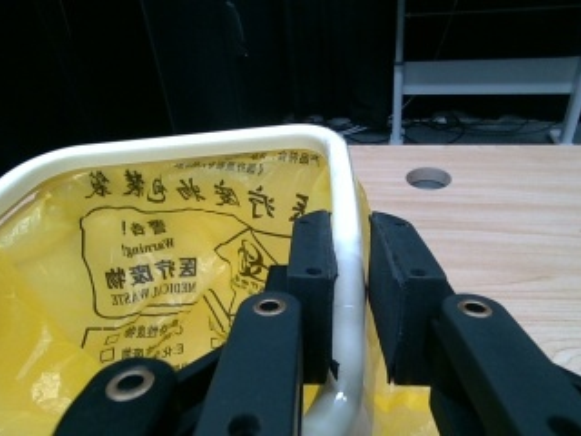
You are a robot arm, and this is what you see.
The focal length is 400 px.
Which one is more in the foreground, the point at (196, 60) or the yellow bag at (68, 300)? The yellow bag at (68, 300) is nearer the lens.
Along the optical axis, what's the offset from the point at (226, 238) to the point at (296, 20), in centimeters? The gap is 175.9cm.
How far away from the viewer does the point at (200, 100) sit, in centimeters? It's about 149.9cm away.
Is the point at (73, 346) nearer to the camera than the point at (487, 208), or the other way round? That would be the point at (73, 346).
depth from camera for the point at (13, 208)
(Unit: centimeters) Roughly 19.2cm from the viewpoint.
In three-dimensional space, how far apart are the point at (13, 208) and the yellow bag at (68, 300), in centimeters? About 5.1cm apart.
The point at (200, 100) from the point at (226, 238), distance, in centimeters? 139.2cm
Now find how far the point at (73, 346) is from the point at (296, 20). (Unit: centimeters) I get 206.8cm.
